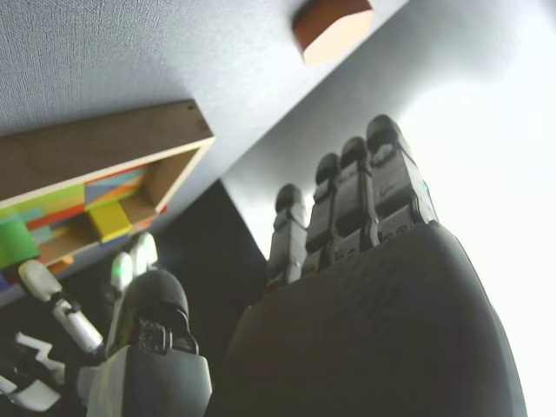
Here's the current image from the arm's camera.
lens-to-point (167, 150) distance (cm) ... 17
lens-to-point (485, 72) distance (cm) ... 34
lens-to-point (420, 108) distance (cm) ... 40
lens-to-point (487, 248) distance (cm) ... 46
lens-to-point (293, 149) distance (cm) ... 52
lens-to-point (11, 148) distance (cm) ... 13
